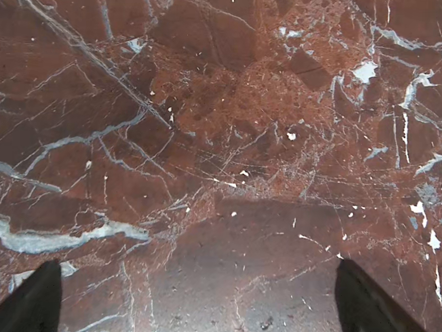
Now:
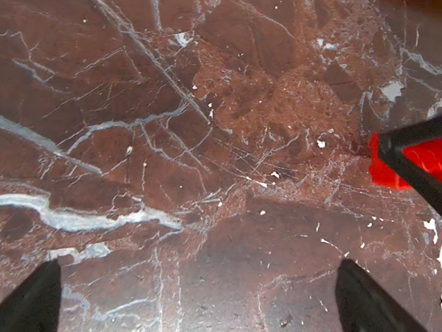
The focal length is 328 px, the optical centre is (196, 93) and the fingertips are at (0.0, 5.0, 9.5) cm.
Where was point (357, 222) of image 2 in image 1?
[336, 213]
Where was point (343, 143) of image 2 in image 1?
[316, 132]
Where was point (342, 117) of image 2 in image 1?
[312, 106]
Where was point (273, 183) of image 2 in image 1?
[242, 182]
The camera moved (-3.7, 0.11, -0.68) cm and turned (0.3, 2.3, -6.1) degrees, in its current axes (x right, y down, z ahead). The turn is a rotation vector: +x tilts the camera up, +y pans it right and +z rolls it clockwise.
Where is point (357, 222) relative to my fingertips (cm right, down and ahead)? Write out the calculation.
In image 1: (336, 213)
Lens distortion: small
Corrected for the turn = (336, 213) rotated by (-0.3, -2.3, 6.1) degrees = (308, 226)
Parallax in x = 308 - 357 = -49 px
Pixels from centre = 308 - 196 = 112 px
Depth = (focal length * move right - pixels from centre * move ahead) / parallax = (328 * (-3.7) - 112 * (-0.68)) / (-49) = (-1213.6 - (-76.16)) / (-49) = -1137.44 / (-49) = 23.2 cm
Right of the camera ~ 11.3 cm
Down from the camera ~ 8.5 cm
From the fingertips = (right, down, depth) - fingertips = (11.3, 8.5, 23.2) - (0.0, 5.0, 9.5) = (11.3, 3.5, 13.7) cm
Between the fingers? no
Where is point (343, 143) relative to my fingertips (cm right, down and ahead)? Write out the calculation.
In image 1: (316, 132)
Lens distortion: small
Corrected for the turn = (316, 132) rotated by (-0.3, -2.3, 6.1) degrees = (297, 145)
Parallax in x = 297 - 343 = -46 px
Pixels from centre = 297 - 196 = 101 px
Depth = (focal length * move right - pixels from centre * move ahead) / parallax = (328 * (-3.7) - 101 * (-0.68)) / (-46) = (-1213.6 - (-68.68)) / (-46) = -1144.92 / (-46) = 24.9 cm
Right of the camera ~ 11.1 cm
Down from the camera ~ 3.5 cm
From the fingertips = (right, down, depth) - fingertips = (11.1, 3.5, 24.9) - (0.0, 5.0, 9.5) = (11.1, -1.5, 15.4) cm
Between the fingers? no
